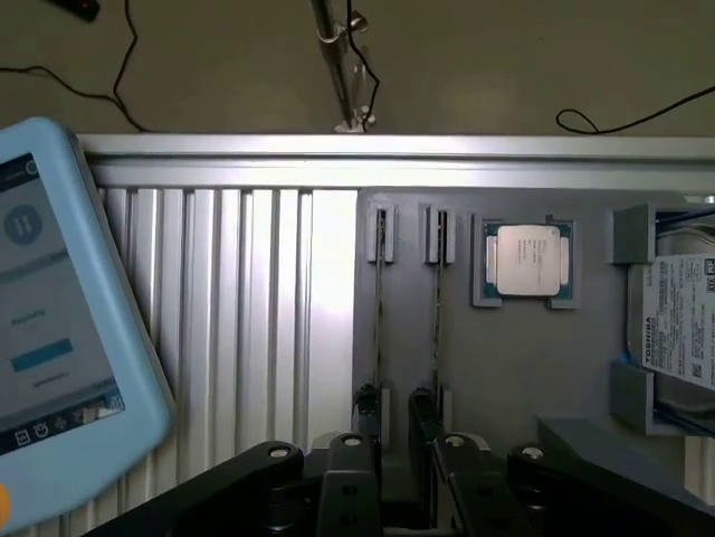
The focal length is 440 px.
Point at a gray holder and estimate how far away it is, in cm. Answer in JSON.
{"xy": [502, 368], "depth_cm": 27.3}
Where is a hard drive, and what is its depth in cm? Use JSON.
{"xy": [676, 324], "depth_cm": 21.7}
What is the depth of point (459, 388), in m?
0.274
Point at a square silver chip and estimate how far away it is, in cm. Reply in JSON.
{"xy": [527, 258], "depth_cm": 26.1}
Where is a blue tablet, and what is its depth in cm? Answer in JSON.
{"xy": [45, 336], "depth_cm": 26.2}
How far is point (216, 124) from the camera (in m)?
1.140
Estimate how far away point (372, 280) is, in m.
0.281
